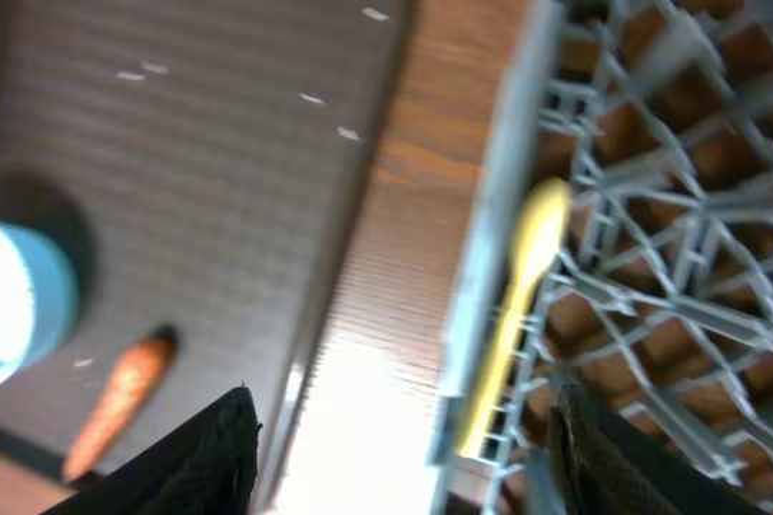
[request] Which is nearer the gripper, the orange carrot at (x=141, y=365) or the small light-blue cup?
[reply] The orange carrot.
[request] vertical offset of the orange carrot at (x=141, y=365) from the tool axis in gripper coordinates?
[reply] 0.118 m down.
